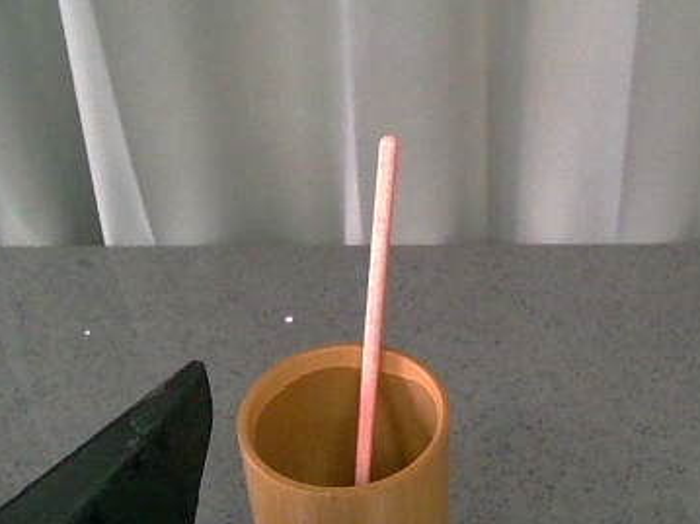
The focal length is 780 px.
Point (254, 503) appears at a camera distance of 31 centimeters.
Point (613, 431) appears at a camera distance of 46 centimeters.
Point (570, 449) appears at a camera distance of 45 centimeters.
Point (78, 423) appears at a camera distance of 51 centimeters.
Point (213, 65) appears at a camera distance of 59 centimeters.
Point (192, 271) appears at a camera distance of 64 centimeters.
